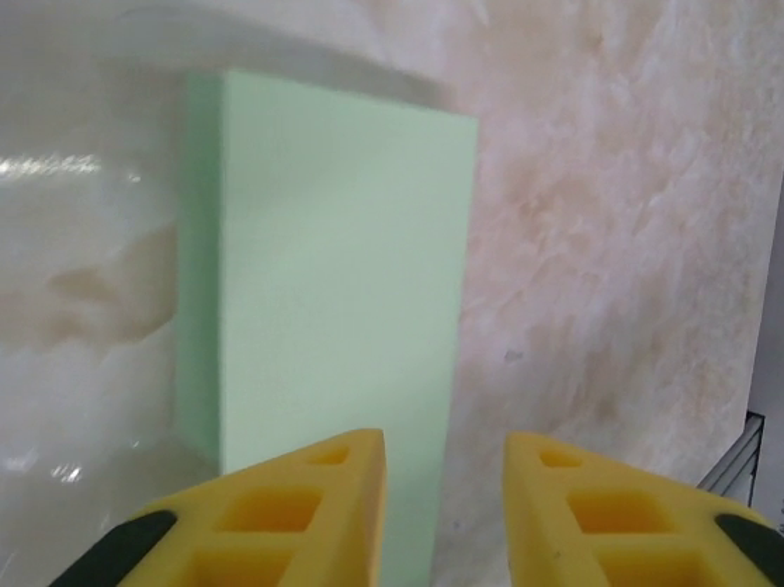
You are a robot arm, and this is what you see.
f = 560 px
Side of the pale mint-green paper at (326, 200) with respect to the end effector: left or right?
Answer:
left
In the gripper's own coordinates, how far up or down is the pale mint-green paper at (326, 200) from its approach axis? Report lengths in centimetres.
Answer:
2.3cm up
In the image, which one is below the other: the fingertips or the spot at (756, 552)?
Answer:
the spot at (756, 552)
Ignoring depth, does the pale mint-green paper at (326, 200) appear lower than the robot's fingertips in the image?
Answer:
no
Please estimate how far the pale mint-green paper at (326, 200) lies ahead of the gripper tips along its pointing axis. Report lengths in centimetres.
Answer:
6.3cm
